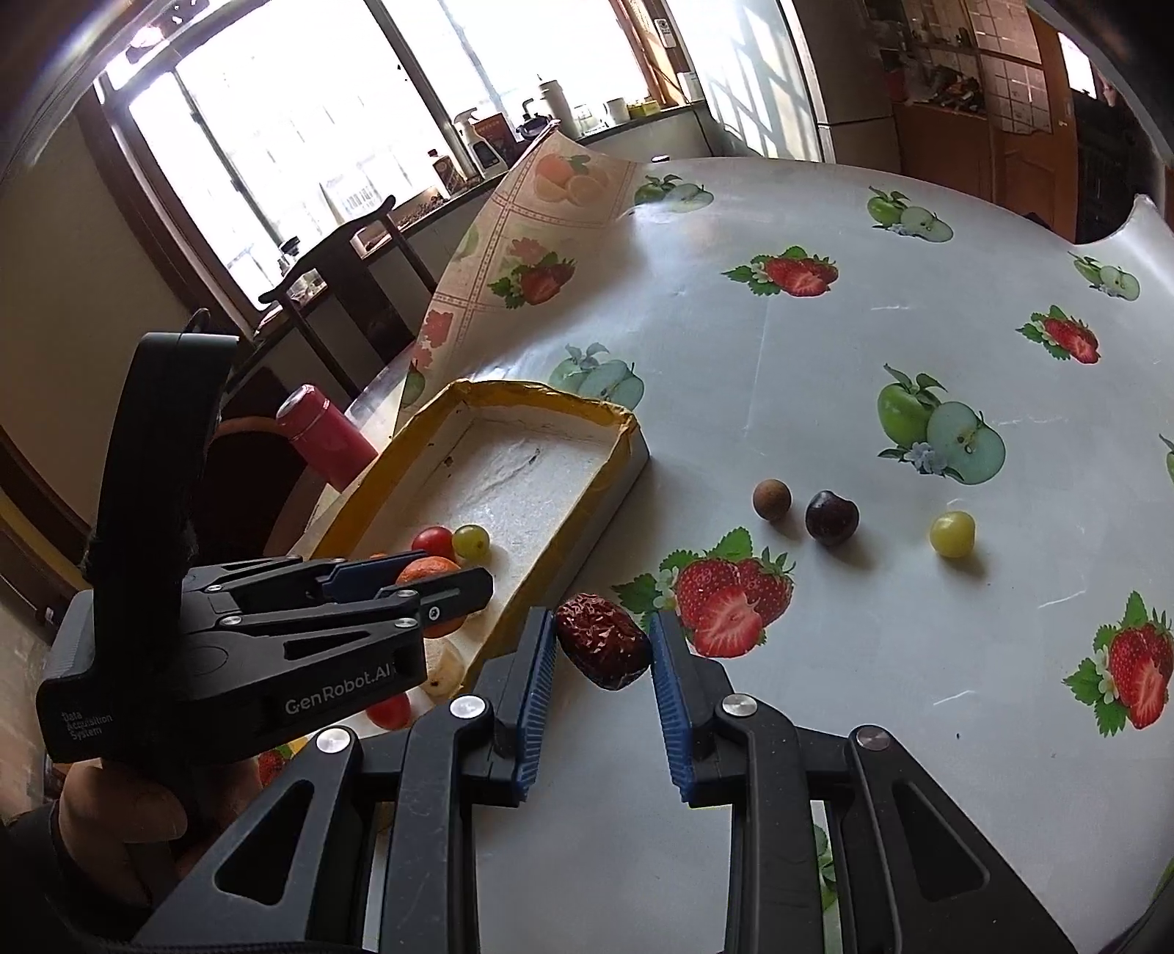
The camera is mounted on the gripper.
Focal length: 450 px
Q: One person says the yellow-green grape near <952, 534> is left of the brown longan near <773, 500> in the camera view; another says right. Which word did the mistaken person use: right or left?
A: Left.
Q: Placing a thin print of this photo face up on a lightbox and looking down, which side would the brown longan near <773, 500> appear on: right or left?
A: Right.
Q: Which side of the dark red jujube near <602, 650> needs a block so the dark cherry near <831, 518> can't slide sideways into it, left or right, from the camera's view?
A: Right.
Q: Seen from the camera, is the motion left or right when the hand shifts sideways from where the dark red jujube near <602, 650> is to where the yellow-green grape near <952, 534> is?
A: Right.
